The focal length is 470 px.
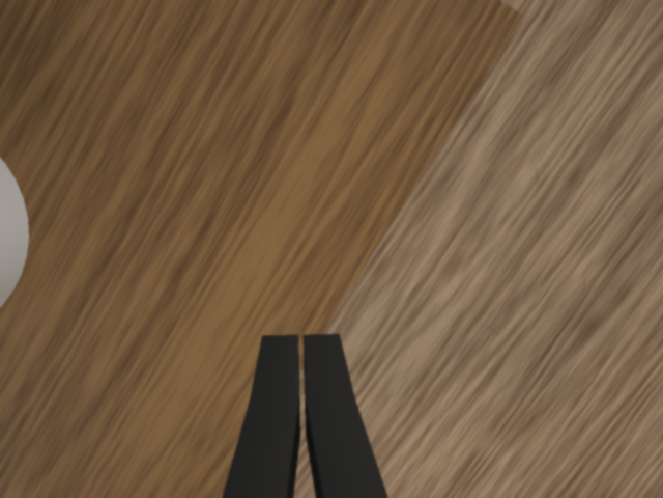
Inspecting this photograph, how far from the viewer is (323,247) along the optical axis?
21.1cm

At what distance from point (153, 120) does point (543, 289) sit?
0.620 feet

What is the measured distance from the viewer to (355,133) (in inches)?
8.18

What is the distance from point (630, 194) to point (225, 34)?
0.622 ft

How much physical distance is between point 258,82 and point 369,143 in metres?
0.056

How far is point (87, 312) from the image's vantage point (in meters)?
0.210

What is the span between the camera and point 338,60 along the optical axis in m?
0.205

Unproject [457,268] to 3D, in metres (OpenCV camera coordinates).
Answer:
(0.056, 0.009, 0.214)

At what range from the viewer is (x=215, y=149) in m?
0.207

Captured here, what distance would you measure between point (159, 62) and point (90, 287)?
0.349ft

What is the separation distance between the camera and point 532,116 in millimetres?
211

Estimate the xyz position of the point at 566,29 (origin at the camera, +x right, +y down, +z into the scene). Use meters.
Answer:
(0.100, -0.094, 0.209)

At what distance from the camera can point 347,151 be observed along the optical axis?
8.19 inches

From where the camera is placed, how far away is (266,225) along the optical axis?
20.9cm

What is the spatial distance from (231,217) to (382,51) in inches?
3.85

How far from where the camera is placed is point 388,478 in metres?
0.220

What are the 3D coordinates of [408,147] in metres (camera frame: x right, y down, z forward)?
(0.033, -0.044, 0.209)
